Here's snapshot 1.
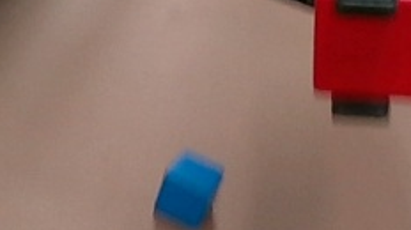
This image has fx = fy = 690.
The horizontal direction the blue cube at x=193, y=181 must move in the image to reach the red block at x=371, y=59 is right.
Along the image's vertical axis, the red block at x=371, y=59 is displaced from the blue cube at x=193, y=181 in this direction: up.
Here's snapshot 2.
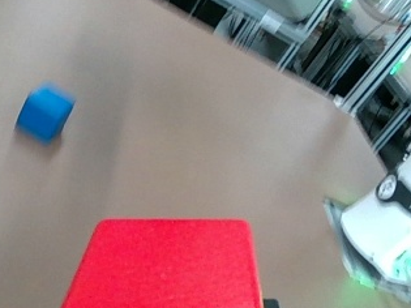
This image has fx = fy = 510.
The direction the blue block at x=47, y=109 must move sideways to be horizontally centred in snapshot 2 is right.
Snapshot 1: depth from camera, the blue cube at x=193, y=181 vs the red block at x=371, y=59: farther
